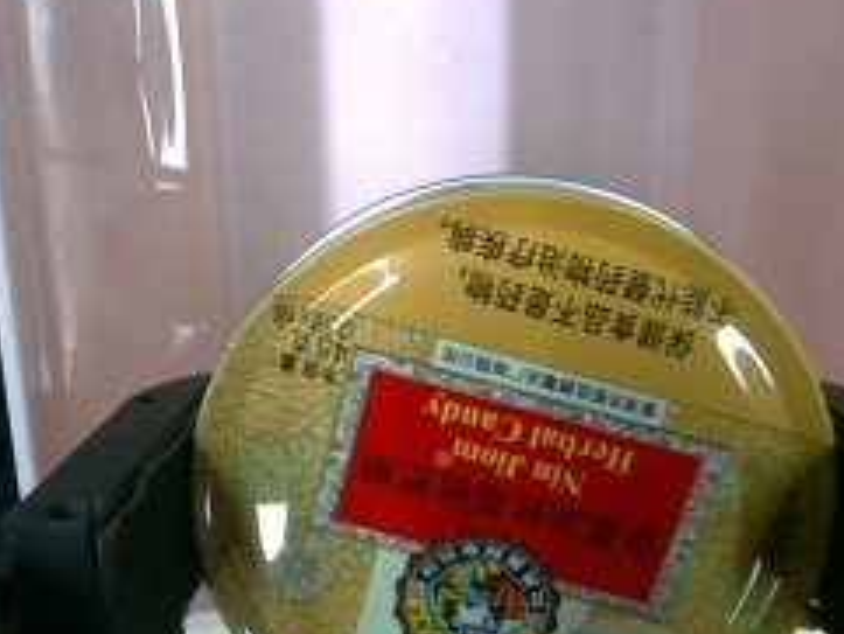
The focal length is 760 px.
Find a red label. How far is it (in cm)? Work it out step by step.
Location: (467, 464)
Edge pixels: (355, 444), (676, 531)
Apparent span = sqrt((676 - 355)^2 + (531 - 444)^2) = 333 px
True span ≈ 3.1 cm
Distance = focal length * true span / apparent span = 760 * 3.1 / 333 = 7.1 cm
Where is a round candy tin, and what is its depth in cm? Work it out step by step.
Location: (516, 471)
Edge pixels: (197, 478), (831, 478)
Apparent span = 831 - 197 = 634 px
True span ≈ 6.1 cm
Distance = focal length * true span / apparent span = 760 * 6.1 / 634 = 7.3 cm
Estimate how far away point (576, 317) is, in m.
0.067
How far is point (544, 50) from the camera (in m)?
0.229
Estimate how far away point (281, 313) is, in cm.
7.0
